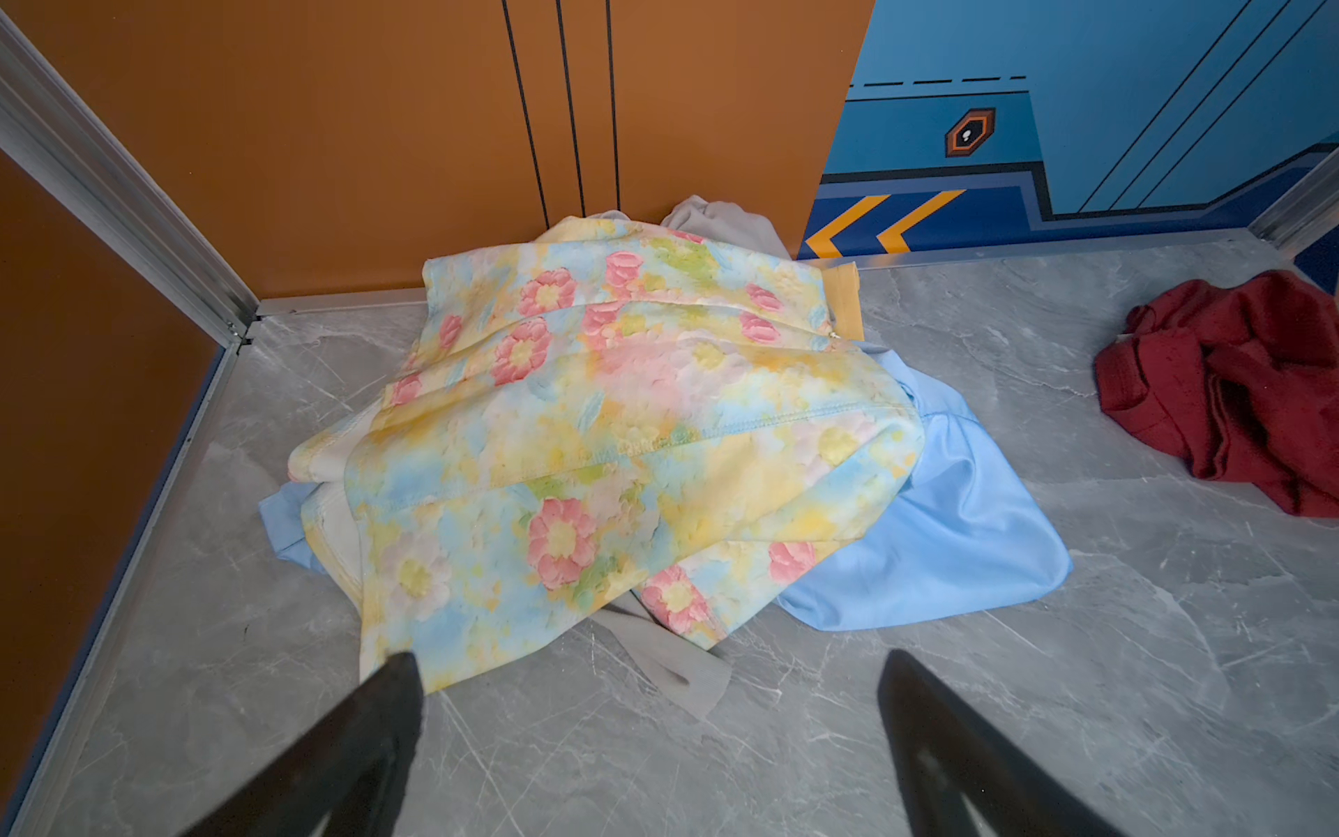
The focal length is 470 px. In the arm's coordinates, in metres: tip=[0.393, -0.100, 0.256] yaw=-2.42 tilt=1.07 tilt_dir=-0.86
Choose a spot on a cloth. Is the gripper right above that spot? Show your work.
Cloth: at (630, 425)
Going straight down, the gripper lands at: (643, 732)
Offset right in the picture ≈ -0.009 m
Offset up in the picture ≈ 0.140 m
Picture right, in the arm's axes = (cos(yaw), sin(yaw)) = (cos(-2.42), sin(-2.42)) = (-0.751, -0.661)
Picture up, in the arm's axes = (-sin(yaw), cos(yaw)) = (0.661, -0.751)
Move = offset right × picture right + offset up × picture up = -0.009 × (-0.751, -0.661) + 0.140 × (0.661, -0.751) = (0.099, -0.099) m
Goal = tip + move = (0.393, -0.100) + (0.099, -0.099) = (0.492, -0.199) m
Length of the move = √(0.099² + (-0.099)²) = 0.140 m
Lined up (within 0.02 m)? 0.140 ≥ 0.02, so no
